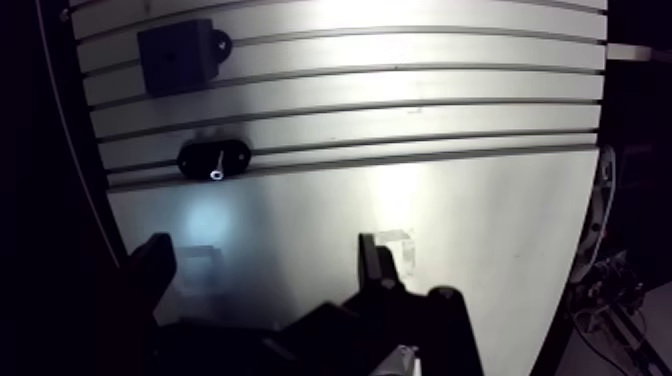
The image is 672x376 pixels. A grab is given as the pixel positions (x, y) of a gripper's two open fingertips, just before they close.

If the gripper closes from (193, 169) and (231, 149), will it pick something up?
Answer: No

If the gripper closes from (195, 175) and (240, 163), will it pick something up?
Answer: Yes

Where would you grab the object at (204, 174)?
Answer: [[216, 194], [217, 144]]

